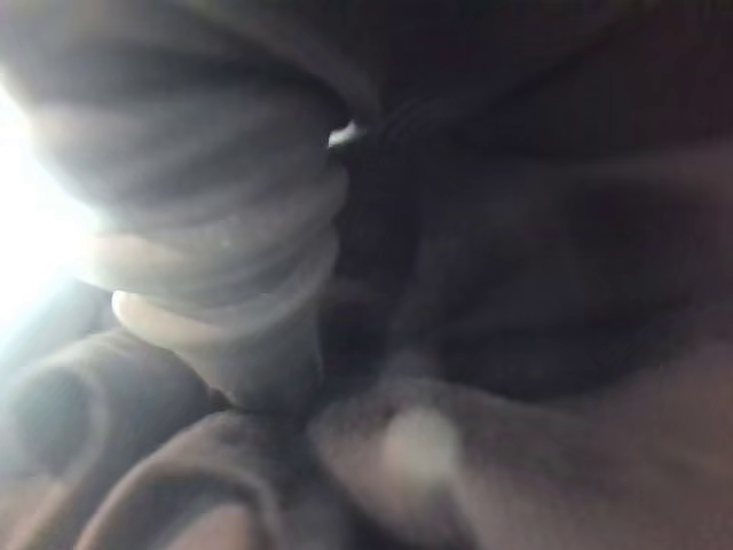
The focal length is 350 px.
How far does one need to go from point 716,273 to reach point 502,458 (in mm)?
47

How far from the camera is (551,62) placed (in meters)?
0.06

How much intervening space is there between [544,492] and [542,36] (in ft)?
0.22

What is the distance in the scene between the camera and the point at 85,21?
26 mm

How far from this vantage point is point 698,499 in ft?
0.13

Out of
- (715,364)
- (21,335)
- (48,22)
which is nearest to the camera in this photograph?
(48,22)

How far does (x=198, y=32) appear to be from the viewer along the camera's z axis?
29mm

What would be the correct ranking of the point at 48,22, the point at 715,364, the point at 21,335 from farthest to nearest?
the point at 21,335 → the point at 715,364 → the point at 48,22

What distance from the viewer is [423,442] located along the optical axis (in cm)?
4.7

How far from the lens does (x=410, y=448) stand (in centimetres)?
4.7

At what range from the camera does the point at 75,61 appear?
0.03 meters

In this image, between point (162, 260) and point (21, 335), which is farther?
point (21, 335)

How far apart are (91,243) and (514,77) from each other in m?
0.07

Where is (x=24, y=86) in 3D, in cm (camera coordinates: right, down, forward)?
(-2.8, -1.7, 2.8)

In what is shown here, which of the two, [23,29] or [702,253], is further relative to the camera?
[702,253]

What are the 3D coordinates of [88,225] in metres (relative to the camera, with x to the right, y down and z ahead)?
(-0.028, -0.007, 0.036)

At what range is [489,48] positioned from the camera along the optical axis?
0.06 meters

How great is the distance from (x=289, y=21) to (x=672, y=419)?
66mm

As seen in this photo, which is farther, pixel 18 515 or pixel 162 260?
pixel 18 515

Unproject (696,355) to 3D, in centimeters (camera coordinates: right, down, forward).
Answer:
(5.1, 1.0, 5.1)

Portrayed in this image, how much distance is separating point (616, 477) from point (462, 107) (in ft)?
0.21

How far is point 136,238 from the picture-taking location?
0.121 feet
